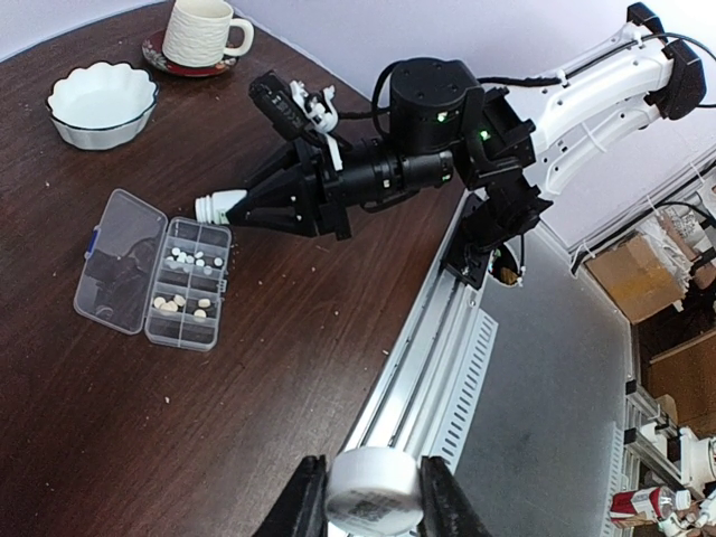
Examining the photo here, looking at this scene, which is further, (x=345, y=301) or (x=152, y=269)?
(x=345, y=301)

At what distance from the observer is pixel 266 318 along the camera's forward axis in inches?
14.10

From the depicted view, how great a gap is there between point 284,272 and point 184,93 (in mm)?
308

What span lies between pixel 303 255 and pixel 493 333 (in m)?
0.279

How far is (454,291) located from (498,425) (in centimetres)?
18.7

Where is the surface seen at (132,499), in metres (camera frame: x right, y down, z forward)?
(-0.187, 0.174, 0.222)

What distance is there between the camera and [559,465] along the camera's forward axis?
44.3 cm

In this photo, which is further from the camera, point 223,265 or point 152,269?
point 223,265

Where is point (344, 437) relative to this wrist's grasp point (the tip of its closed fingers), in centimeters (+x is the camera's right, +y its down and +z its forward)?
(-2.5, 9.7, 24.3)

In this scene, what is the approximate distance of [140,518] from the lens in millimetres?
218

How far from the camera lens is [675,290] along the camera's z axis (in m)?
0.640

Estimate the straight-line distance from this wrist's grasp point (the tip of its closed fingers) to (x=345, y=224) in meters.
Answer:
0.238

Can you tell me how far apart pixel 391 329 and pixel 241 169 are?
0.262 m

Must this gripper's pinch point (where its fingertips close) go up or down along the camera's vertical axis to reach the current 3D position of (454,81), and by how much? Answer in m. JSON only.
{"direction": "up", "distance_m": 0.198}

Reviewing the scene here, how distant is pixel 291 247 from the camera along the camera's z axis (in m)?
0.410

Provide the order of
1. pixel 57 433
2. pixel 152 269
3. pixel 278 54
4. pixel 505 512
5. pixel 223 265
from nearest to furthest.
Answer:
1. pixel 57 433
2. pixel 152 269
3. pixel 223 265
4. pixel 505 512
5. pixel 278 54

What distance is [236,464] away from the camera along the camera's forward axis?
27.9 cm

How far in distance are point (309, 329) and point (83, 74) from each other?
1.404 ft

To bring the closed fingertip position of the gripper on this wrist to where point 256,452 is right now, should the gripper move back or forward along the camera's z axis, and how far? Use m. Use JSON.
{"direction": "forward", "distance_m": 0.200}

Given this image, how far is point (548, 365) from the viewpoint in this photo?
0.527 m

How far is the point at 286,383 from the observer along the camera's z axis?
33.6cm

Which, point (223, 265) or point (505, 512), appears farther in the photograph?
point (505, 512)

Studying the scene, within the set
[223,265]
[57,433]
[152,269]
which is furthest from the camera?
[223,265]

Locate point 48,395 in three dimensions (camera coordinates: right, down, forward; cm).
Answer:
(-26.4, 9.6, 22.3)

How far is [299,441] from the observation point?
1.034 ft

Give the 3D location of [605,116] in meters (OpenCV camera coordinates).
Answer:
(0.270, -0.186, 0.345)

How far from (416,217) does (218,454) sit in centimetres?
40.5
